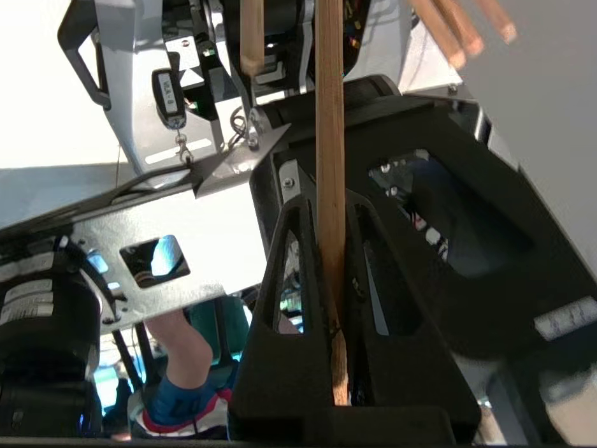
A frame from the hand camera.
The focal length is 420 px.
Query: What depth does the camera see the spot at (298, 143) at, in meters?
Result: 0.377 m.
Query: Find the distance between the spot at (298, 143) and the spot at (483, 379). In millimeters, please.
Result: 243 mm.
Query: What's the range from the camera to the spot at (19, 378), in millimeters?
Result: 287 mm.
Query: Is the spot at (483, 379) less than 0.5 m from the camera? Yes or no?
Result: Yes.
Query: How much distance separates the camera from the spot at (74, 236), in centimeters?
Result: 34.3 cm.
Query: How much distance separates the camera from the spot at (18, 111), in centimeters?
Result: 84.1 cm.
